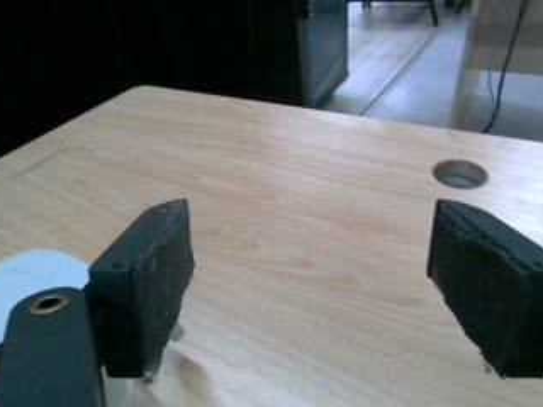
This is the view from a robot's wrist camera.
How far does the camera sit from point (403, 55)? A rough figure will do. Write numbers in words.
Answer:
Two thousand three hundred ninety-seven millimetres
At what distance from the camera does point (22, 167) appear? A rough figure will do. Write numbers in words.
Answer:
Four hundred eighty-two millimetres
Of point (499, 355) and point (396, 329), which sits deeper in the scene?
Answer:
Point (396, 329)
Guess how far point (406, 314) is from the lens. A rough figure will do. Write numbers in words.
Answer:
Two hundred forty-six millimetres
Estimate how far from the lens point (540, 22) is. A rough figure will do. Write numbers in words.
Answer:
One thousand one hundred twenty-one millimetres
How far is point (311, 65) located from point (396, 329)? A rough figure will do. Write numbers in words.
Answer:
One thousand five hundred thirteen millimetres
